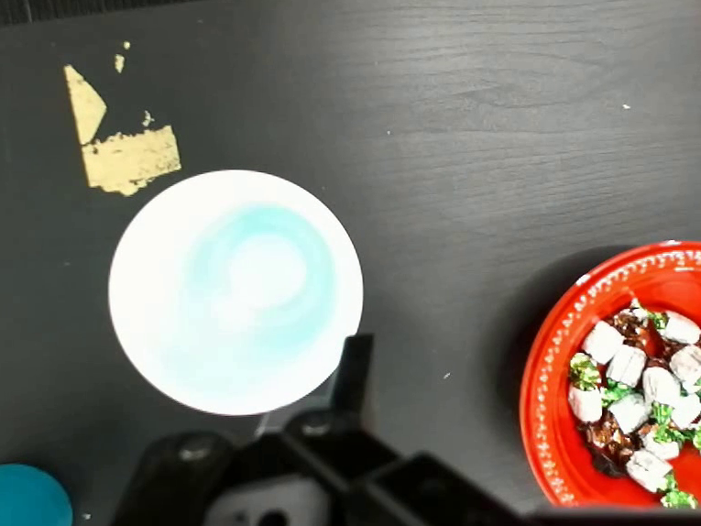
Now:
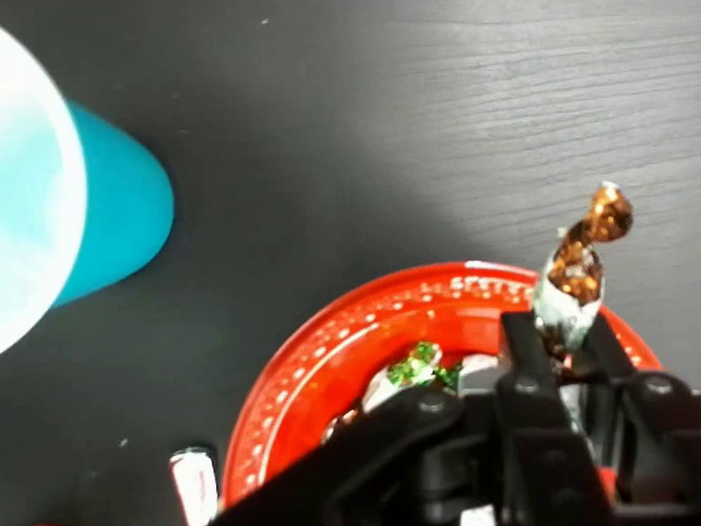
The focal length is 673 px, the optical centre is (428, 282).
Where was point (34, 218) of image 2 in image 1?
[339, 312]
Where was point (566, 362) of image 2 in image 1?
moved
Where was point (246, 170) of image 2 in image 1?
[376, 242]
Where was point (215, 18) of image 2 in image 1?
[352, 131]
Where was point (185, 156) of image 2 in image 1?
hidden
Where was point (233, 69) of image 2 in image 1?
[365, 168]
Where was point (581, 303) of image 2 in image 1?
moved
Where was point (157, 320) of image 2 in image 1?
hidden
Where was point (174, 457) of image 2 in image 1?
hidden
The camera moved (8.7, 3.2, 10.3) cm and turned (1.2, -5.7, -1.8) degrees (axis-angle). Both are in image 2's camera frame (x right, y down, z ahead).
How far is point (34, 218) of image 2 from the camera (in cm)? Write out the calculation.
Match in image 1: (339, 312)
Lens distortion: small
With the camera's turn undone = (339, 312) rotated by (-1.2, 5.7, 1.8) degrees = (405, 324)
Parallax in x = 405 - 34 = 371 px
Pixels from centre = 405 - 428 = -23 px
Depth = (focal length * move right - pixels from centre * move ahead) / parallax = (673 * 8.7 - (-23) * 10.3) / 371 = (5855.1 - (-236.9)) / 371 = 6092 / 371 = 16.4 cm
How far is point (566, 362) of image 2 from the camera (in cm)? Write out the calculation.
Match in image 1: it moved, so can't triangulate
Estimated depth ~ 16.1 cm
